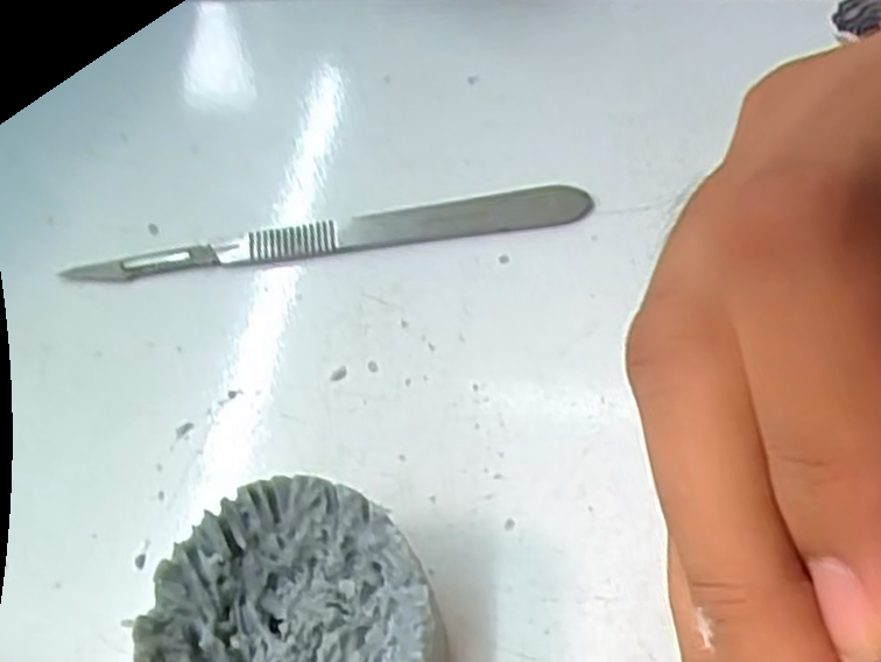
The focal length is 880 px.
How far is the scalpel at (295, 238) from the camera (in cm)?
23.5
